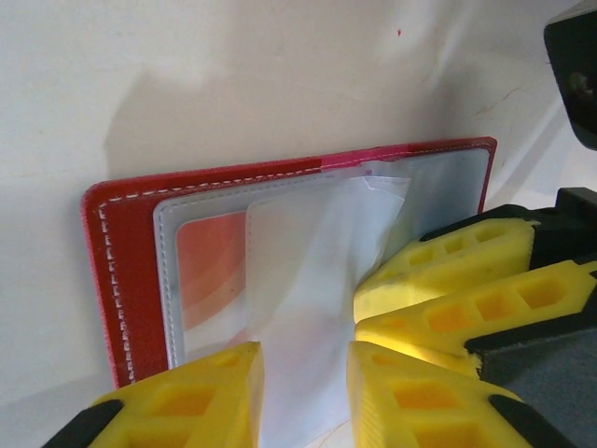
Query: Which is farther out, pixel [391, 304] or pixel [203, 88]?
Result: pixel [391, 304]
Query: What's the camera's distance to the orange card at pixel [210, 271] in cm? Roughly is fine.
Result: 9
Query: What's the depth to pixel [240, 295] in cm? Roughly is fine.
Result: 10
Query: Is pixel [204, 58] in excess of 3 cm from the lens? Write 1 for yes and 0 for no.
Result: 1
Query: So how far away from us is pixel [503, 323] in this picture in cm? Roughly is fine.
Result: 9
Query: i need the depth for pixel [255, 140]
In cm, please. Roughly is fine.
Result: 9
